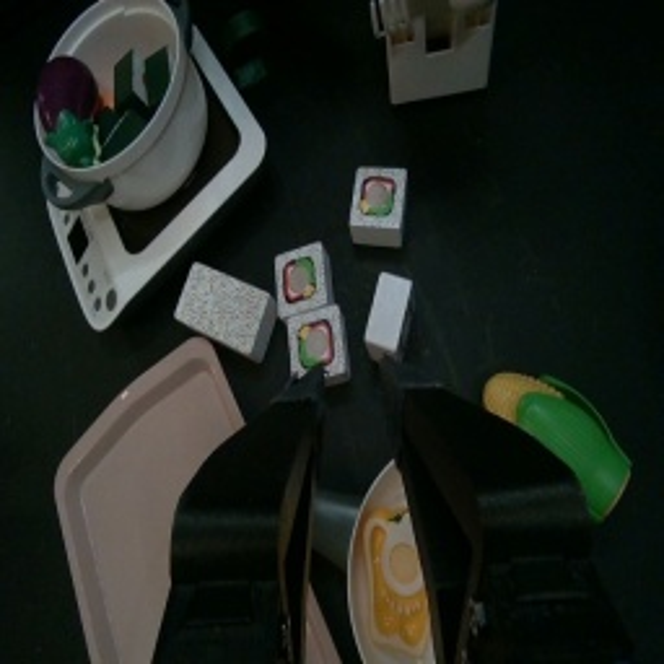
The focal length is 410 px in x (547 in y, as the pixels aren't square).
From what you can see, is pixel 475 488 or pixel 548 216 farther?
pixel 548 216

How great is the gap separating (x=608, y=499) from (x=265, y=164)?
29.6 cm

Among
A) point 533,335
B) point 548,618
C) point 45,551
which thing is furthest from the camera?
point 45,551

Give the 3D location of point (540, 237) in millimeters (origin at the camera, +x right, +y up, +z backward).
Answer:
(142, 48, -278)

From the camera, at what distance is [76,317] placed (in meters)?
0.354

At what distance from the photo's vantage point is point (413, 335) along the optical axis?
28.1 cm

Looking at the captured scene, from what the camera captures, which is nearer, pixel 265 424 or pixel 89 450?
pixel 265 424

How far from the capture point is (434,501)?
0.113 metres

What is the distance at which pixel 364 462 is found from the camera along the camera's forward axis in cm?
26.7

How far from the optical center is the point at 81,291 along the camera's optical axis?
12.99 inches

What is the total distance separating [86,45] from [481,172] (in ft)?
1.013

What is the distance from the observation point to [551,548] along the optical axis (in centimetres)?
7.2

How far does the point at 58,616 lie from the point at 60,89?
27.7cm

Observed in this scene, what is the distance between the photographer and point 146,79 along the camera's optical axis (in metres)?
0.302

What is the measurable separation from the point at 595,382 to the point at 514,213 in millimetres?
99

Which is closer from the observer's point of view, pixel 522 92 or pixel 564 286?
pixel 564 286

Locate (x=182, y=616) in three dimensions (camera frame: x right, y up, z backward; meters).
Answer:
(-0.026, -0.036, -0.068)

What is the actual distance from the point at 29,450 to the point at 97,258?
130mm

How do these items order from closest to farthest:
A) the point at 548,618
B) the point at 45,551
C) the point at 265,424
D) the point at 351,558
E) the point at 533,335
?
1. the point at 548,618
2. the point at 265,424
3. the point at 351,558
4. the point at 533,335
5. the point at 45,551

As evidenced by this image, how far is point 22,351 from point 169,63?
233 millimetres

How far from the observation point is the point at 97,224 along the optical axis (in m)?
0.328

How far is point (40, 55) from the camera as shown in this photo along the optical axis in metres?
0.470

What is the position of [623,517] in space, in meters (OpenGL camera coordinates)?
(0.163, -0.079, -0.226)
